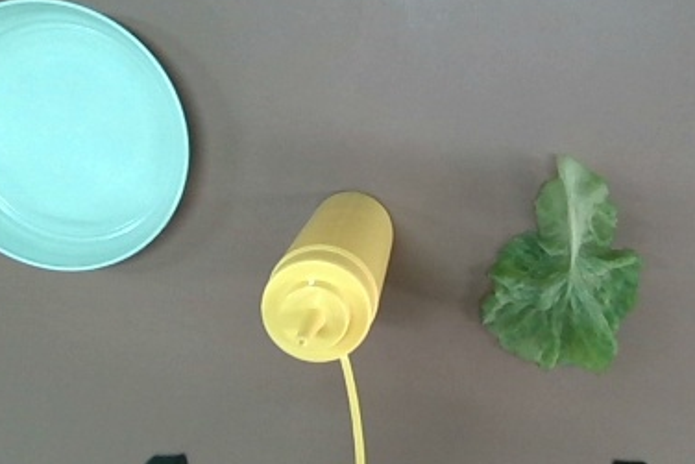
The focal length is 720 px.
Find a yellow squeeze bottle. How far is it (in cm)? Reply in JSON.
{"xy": [320, 304], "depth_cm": 38.6}
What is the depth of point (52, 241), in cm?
55.1
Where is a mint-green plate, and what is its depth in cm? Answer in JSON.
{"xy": [48, 119], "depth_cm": 53.2}
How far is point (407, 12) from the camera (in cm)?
51.3
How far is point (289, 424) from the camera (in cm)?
59.8
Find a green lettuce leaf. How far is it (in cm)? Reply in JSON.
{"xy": [562, 294], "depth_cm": 54.5}
